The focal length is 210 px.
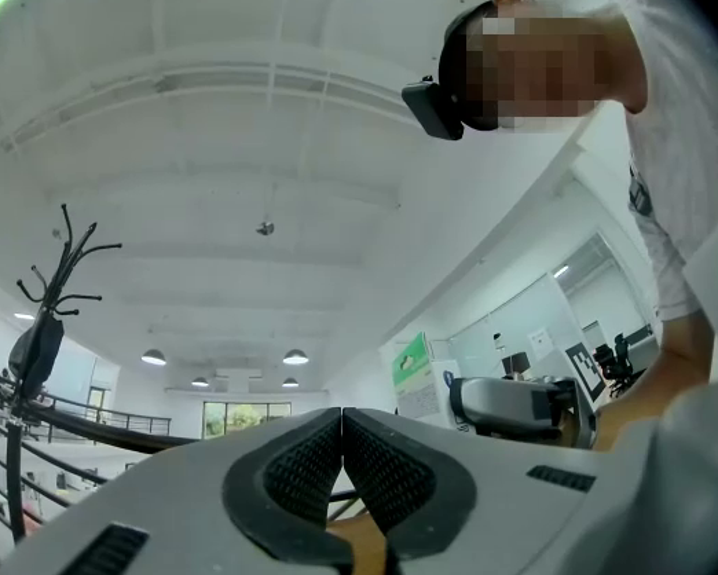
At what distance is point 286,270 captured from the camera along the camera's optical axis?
4.044m

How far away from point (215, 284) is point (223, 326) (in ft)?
5.589

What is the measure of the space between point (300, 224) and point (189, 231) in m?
1.894

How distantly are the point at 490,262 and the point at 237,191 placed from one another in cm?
452.6

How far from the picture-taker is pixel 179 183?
212.4 cm

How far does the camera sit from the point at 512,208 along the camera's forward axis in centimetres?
160.2

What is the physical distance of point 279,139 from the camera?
7.132 ft

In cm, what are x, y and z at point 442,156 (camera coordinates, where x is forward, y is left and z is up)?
(236.3, -104.7, 164.9)

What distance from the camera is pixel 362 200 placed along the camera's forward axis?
9.783ft

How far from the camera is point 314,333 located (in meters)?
6.143

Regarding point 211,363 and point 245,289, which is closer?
point 245,289

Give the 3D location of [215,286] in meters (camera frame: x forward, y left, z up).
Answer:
(3.982, 3.131, 0.075)

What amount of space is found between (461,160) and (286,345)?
6.356m

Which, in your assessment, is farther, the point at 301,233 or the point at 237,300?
the point at 237,300

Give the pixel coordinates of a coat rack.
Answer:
(44, 317)

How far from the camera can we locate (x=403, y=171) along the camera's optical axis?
287.6 centimetres

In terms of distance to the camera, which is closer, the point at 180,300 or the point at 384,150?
the point at 384,150

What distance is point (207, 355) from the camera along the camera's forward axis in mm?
5729
